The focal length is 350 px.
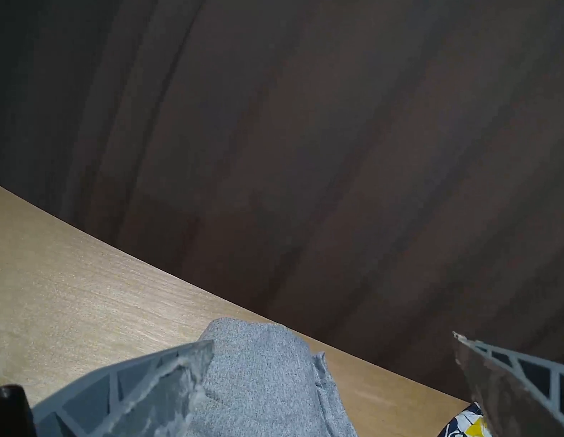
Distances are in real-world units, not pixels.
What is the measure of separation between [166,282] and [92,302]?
68 millimetres

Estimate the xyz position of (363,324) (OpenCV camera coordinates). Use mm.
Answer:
(240, 322, 1022)

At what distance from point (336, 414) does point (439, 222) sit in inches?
26.72

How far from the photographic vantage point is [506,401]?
0.07 m

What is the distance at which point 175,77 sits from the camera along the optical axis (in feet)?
2.53

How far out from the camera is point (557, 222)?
0.77 m

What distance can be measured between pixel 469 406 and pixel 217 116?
731 mm

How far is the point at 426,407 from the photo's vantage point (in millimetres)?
353

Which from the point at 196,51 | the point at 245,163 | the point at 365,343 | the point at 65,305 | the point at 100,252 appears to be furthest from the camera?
the point at 365,343

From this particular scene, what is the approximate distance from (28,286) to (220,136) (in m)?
0.61

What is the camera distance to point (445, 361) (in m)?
1.04

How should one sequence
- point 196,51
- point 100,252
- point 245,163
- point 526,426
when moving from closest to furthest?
1. point 526,426
2. point 100,252
3. point 196,51
4. point 245,163

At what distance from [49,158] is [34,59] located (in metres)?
0.24

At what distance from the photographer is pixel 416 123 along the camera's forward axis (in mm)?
741

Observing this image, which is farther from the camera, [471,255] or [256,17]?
[471,255]

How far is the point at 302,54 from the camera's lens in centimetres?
72.1

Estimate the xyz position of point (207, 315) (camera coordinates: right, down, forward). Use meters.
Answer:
(-0.071, 0.088, 0.327)

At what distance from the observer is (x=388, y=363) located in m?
1.08

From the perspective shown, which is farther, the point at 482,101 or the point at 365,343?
the point at 365,343

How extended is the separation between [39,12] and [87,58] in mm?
161

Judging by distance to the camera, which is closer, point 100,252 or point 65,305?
point 65,305

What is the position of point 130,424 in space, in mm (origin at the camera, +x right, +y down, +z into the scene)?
(-33, 43, 70)

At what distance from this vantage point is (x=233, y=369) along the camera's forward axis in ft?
0.81
